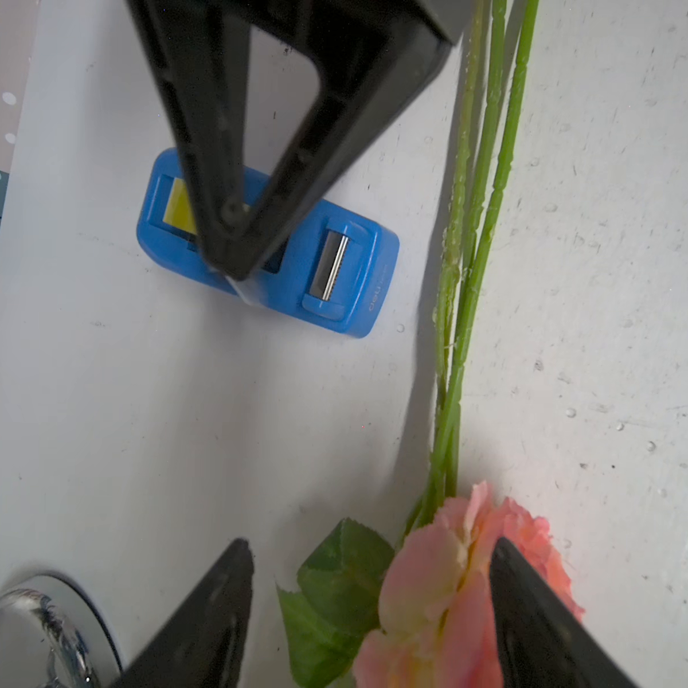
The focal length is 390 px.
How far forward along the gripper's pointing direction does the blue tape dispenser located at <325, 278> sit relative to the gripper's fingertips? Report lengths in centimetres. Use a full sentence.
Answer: Measured along the approach axis, the fingertips are short of the blue tape dispenser located at <325, 278> by 8.6 cm.
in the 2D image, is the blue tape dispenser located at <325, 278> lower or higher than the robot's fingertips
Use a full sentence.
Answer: In the 2D image, the blue tape dispenser located at <325, 278> appears higher than the robot's fingertips.
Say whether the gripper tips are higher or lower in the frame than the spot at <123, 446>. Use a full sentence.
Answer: In the frame, the gripper tips appear lower than the spot at <123, 446>.
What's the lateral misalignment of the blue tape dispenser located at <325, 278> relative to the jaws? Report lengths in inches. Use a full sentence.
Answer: For the fingers to line up with the blue tape dispenser located at <325, 278>, the hand should shift 0.7 in left.
